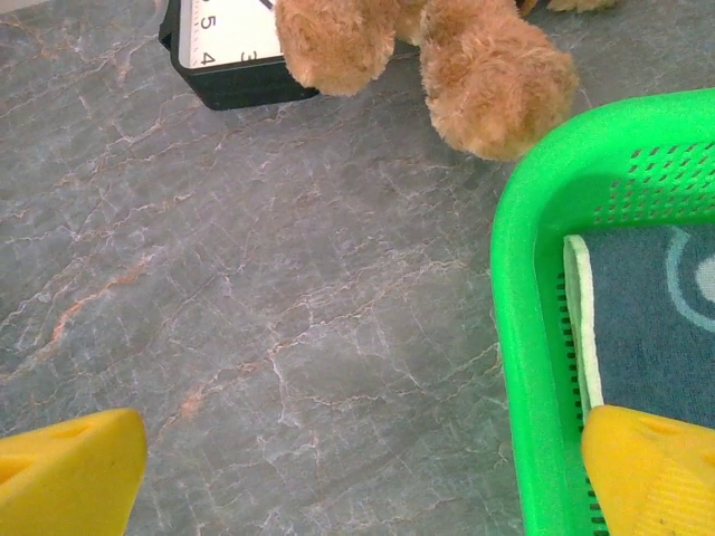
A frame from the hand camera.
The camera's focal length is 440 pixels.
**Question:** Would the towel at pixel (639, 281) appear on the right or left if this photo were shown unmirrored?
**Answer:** right

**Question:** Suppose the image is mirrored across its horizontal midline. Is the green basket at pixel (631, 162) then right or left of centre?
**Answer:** right

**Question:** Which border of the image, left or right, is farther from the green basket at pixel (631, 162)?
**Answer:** left

